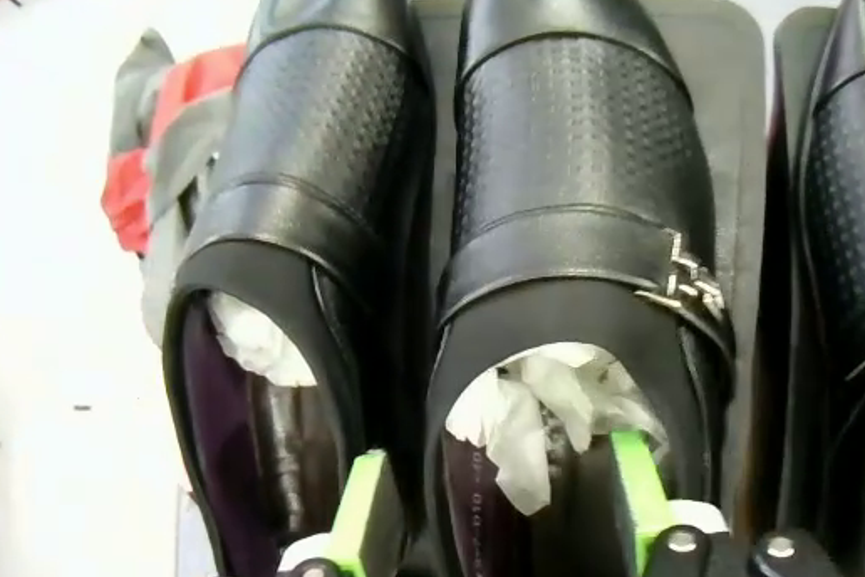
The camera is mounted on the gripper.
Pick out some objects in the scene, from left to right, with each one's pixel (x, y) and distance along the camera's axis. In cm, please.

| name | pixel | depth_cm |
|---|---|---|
| red and gray cloth | [170, 118] | 54.5 |
| white tissue paper | [247, 336] | 20.3 |

